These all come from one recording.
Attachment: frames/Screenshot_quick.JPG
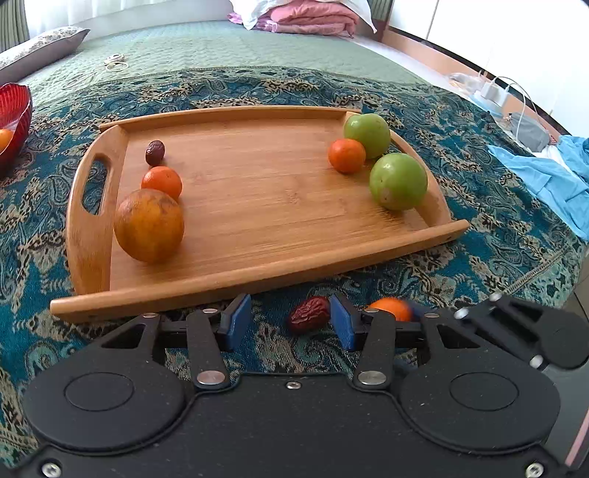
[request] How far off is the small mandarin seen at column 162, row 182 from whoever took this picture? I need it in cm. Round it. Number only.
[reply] 20
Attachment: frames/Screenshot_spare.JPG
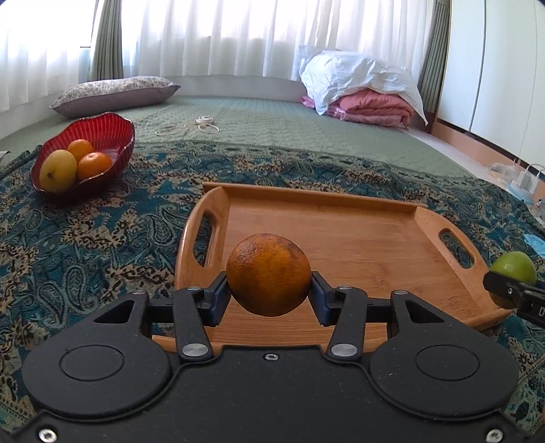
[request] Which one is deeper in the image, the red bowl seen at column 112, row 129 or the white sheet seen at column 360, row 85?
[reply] white sheet
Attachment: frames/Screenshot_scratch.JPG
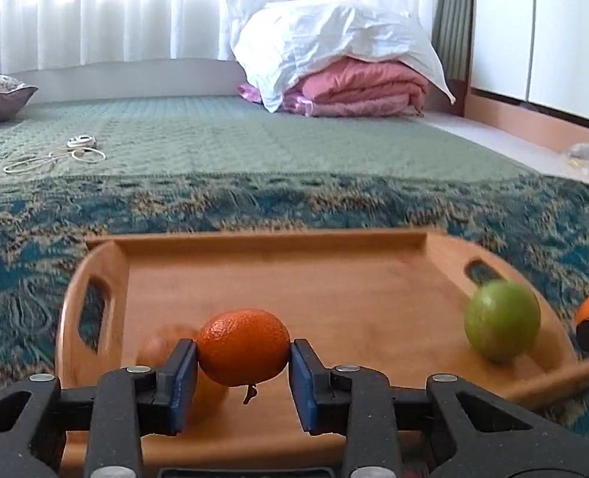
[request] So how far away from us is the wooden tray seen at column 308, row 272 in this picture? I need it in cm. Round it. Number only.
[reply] 39
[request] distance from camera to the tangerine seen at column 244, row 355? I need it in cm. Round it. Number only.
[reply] 14
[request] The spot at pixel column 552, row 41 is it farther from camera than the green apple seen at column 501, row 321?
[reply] yes
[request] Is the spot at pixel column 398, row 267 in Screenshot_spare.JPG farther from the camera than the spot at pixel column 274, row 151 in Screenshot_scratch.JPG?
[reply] no
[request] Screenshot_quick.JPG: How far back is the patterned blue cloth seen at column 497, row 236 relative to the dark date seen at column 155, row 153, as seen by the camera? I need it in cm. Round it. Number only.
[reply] 4
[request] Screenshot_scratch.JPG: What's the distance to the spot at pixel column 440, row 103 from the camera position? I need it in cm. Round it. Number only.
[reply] 177
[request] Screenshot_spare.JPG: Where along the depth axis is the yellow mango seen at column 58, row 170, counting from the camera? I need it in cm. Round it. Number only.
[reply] 27
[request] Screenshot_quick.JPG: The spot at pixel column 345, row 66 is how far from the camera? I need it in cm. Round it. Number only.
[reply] 68
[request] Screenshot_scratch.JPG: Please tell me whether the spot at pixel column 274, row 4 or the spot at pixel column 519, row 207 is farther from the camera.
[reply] spot at pixel column 274, row 4
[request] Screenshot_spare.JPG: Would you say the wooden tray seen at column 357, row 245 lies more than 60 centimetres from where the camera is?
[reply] no
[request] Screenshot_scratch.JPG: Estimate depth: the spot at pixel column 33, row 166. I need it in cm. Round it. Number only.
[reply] 68
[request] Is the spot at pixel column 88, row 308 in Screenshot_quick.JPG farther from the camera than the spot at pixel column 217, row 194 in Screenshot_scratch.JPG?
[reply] no
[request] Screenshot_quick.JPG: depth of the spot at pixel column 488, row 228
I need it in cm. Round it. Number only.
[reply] 29
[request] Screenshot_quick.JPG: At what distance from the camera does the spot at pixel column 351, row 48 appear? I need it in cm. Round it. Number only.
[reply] 95
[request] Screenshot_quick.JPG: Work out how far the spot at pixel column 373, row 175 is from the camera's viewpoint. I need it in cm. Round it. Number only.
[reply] 25
